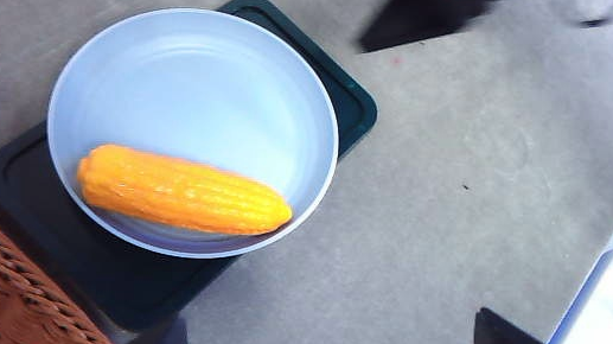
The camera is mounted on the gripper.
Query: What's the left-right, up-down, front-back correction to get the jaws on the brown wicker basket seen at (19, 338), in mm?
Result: Left by 185 millimetres, down by 119 millimetres, forward by 164 millimetres
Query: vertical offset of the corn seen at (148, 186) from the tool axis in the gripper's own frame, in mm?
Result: Down by 44 millimetres
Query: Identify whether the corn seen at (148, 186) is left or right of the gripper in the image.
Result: Left
